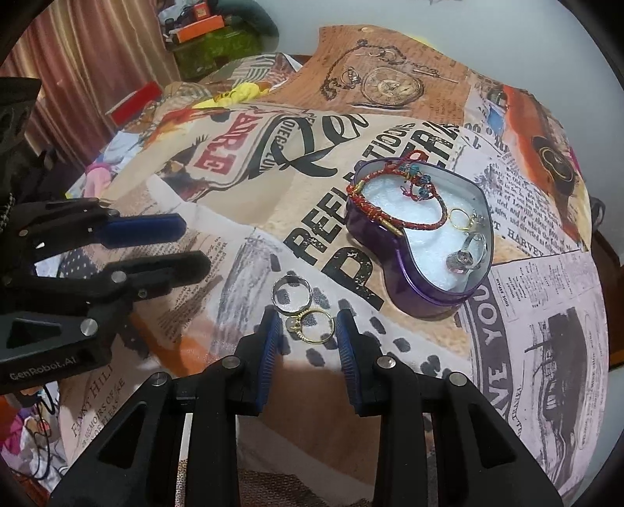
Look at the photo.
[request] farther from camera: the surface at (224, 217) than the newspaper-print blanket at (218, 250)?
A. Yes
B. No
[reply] A
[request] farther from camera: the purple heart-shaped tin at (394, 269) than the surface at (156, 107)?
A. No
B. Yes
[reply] A
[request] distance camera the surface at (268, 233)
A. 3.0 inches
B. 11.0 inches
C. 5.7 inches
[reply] C
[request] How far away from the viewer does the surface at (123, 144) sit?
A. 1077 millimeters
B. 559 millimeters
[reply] B
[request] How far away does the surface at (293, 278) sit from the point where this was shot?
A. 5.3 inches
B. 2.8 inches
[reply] A
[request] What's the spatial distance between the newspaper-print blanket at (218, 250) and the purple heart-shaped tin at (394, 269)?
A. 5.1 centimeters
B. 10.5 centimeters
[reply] B
